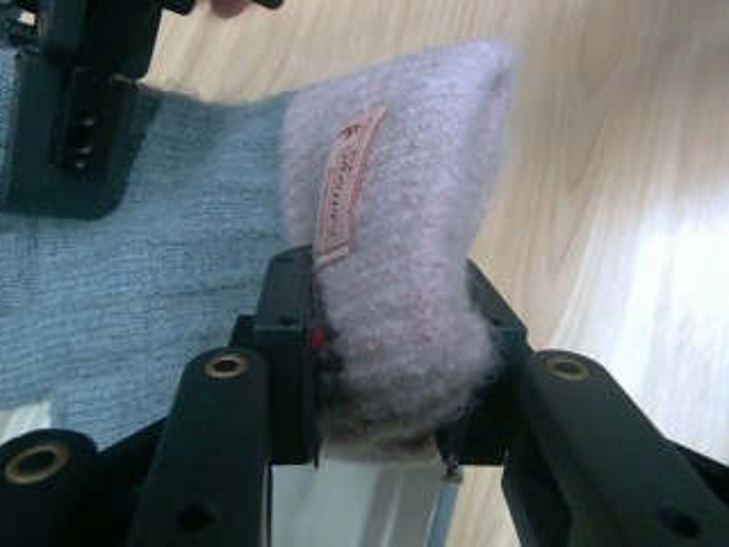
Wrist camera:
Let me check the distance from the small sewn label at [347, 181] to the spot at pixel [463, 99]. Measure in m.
0.025m

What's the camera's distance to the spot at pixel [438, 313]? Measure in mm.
78mm

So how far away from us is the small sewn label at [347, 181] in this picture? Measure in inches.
3.7in

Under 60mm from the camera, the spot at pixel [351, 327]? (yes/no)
no

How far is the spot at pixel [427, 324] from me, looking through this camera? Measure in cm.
7.8cm

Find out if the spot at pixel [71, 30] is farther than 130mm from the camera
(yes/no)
no

